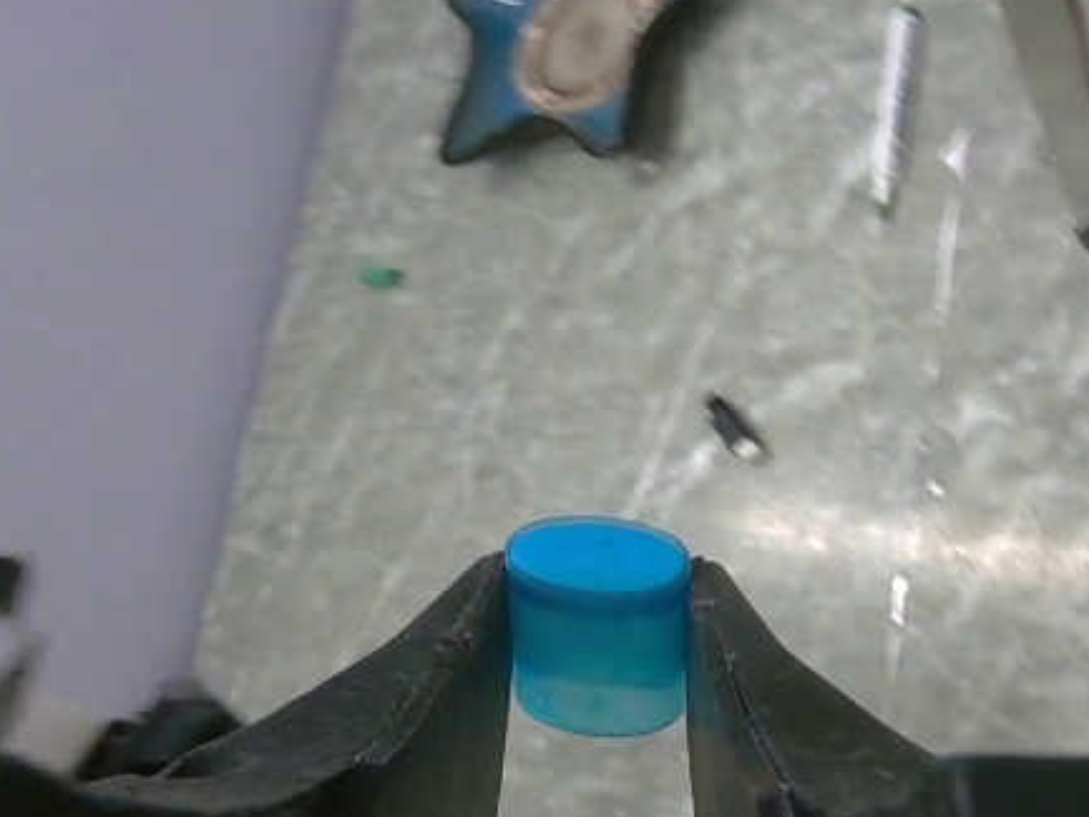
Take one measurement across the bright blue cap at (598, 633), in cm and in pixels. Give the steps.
True span ≈ 3.3 cm
Endpoints: (598, 519), (598, 735)
Span in the image = 735 - 519 = 216 px
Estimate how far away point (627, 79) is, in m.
0.541
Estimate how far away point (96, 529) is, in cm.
67.6
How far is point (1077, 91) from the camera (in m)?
0.324
